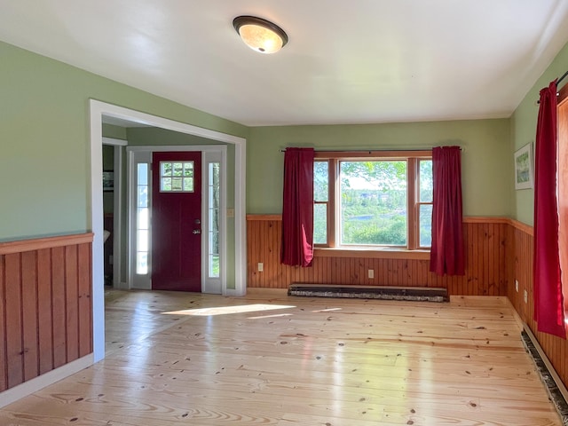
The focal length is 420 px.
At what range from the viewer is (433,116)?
16.0ft

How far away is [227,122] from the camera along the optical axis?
5.08 meters

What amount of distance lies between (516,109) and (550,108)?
2217mm

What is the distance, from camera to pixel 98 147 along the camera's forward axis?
126 inches

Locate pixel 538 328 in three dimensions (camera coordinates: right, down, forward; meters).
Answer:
(1.53, 0.70, 2.54)

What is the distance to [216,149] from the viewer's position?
5484 millimetres

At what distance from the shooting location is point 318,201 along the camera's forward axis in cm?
547

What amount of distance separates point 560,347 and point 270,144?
12.8ft

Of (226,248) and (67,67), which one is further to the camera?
(226,248)

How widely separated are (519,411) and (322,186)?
3.47 meters

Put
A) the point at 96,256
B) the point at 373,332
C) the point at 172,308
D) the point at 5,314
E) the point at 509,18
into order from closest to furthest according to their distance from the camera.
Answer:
1. the point at 509,18
2. the point at 5,314
3. the point at 96,256
4. the point at 373,332
5. the point at 172,308

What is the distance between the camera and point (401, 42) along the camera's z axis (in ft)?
8.21

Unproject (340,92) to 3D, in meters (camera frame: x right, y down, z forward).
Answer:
(0.50, -1.07, 3.75)

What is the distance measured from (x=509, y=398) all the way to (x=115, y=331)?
3320 millimetres

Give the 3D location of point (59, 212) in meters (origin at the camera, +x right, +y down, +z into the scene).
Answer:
(-1.55, 0.00, 2.92)

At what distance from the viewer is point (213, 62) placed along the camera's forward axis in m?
2.90

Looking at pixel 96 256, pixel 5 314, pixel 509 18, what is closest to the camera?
pixel 509 18

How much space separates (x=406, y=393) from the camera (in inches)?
107

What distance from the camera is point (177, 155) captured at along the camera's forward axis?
5645 mm

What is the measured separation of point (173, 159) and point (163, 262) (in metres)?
1.40

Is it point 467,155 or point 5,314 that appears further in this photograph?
point 467,155

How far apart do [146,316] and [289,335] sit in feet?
5.46
